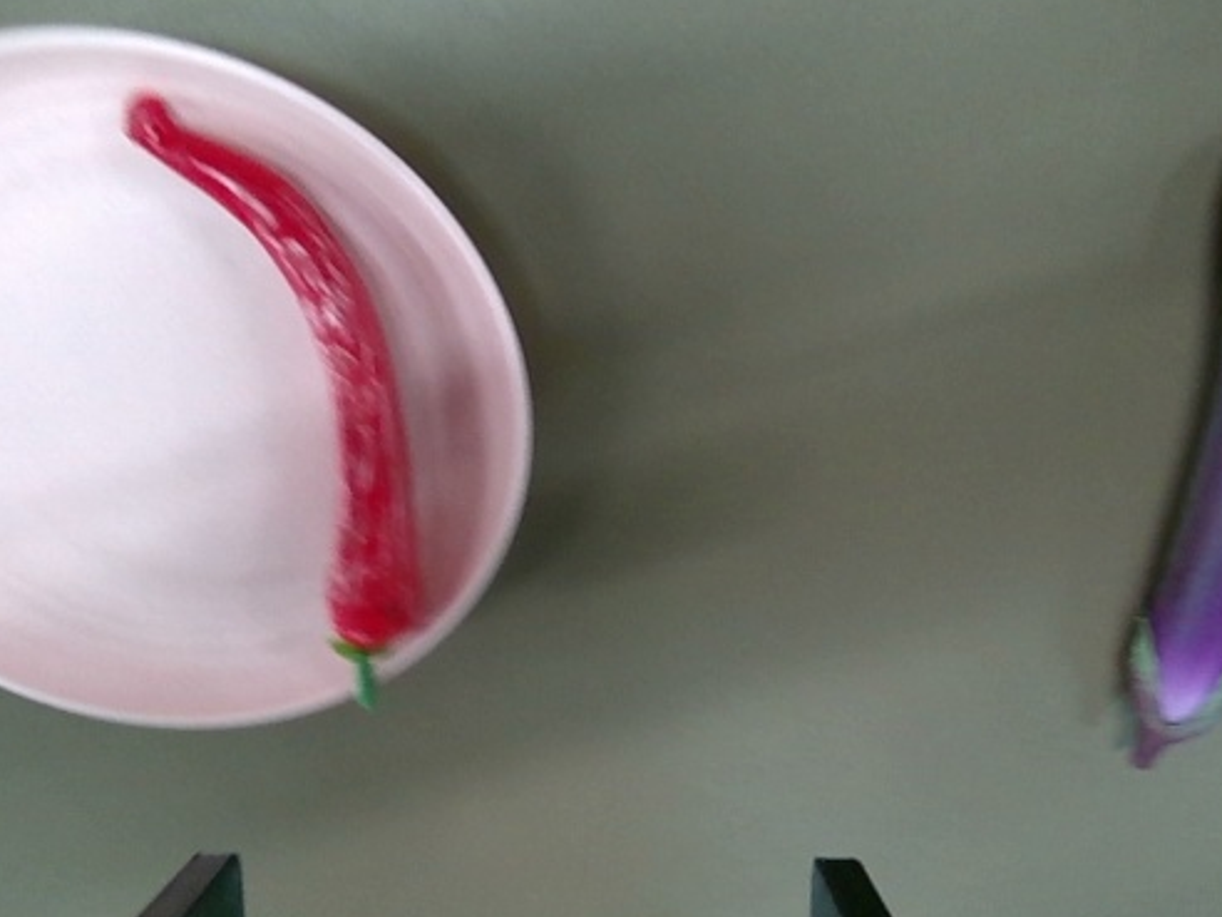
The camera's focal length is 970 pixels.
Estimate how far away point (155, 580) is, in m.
0.30
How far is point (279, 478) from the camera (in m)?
0.29
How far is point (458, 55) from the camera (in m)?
0.25
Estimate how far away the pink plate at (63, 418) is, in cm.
28.1
